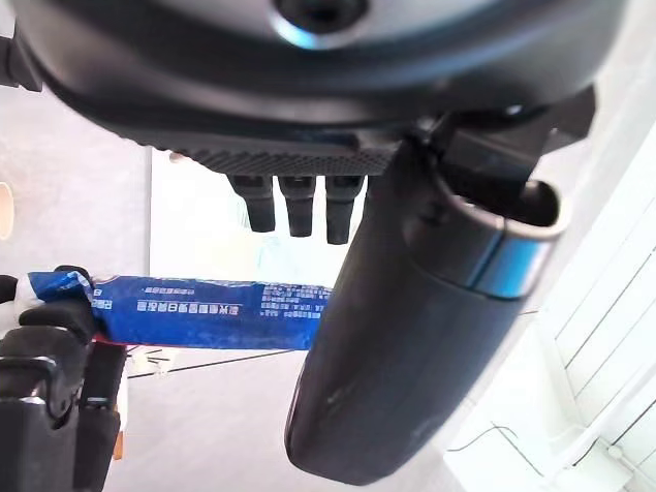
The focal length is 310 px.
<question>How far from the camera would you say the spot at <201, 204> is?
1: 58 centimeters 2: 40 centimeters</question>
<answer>1: 58 centimeters</answer>
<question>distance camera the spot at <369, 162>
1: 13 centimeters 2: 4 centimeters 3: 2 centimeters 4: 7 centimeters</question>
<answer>4: 7 centimeters</answer>
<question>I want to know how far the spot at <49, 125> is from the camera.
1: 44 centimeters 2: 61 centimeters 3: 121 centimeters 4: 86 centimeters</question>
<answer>1: 44 centimeters</answer>
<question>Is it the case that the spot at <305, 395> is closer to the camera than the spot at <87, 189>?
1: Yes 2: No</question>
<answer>1: Yes</answer>
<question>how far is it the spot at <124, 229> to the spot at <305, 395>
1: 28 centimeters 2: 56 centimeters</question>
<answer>2: 56 centimeters</answer>
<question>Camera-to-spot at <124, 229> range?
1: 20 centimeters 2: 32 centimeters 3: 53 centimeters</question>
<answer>3: 53 centimeters</answer>
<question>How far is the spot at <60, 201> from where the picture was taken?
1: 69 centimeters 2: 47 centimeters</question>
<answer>2: 47 centimeters</answer>
